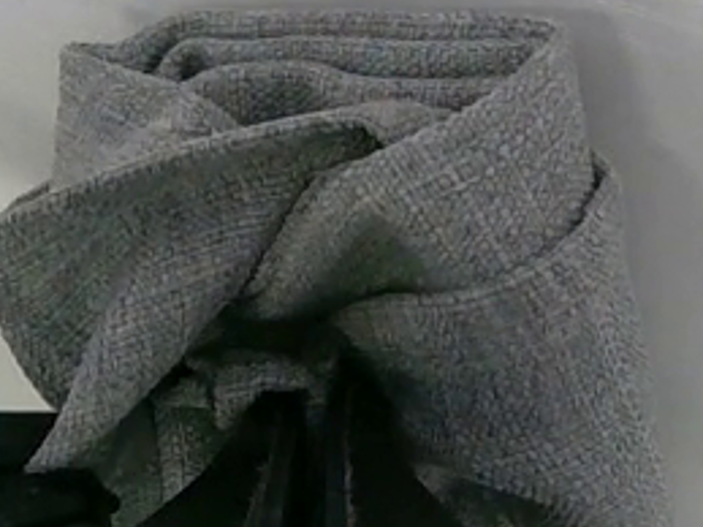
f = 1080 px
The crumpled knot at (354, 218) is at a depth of 0.12 meters.
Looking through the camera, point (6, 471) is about 0.12 meters away.
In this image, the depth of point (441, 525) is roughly 0.09 meters.
